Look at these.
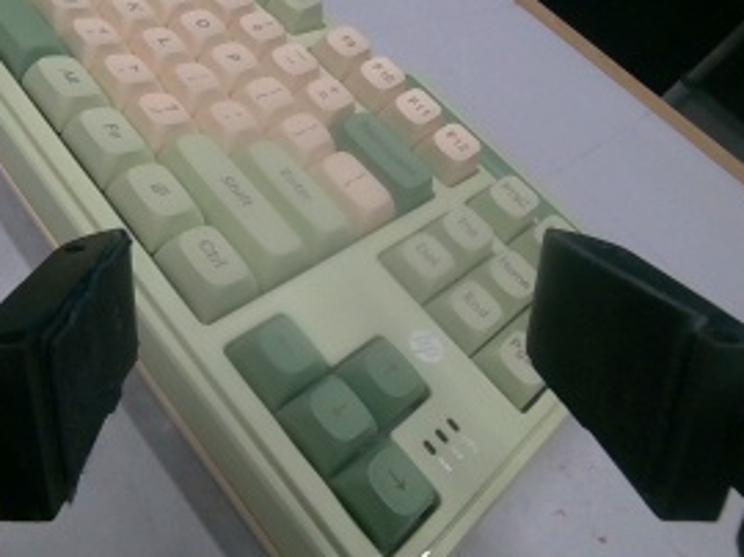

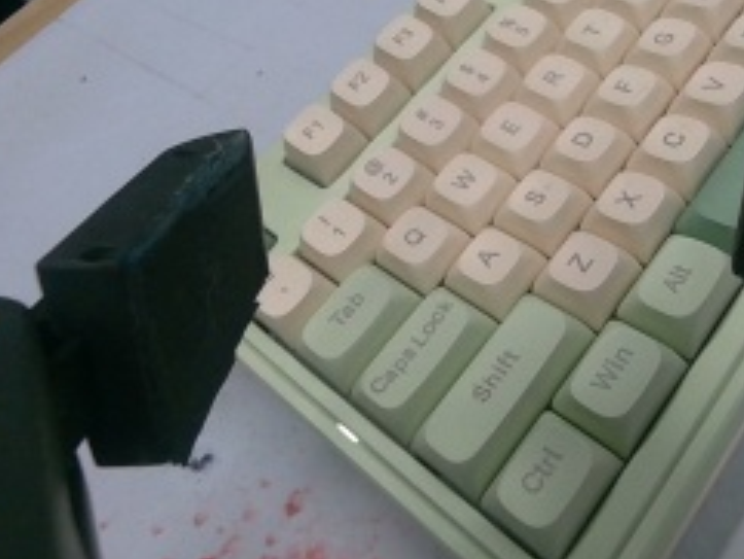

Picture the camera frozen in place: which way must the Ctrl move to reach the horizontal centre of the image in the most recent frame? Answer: Left
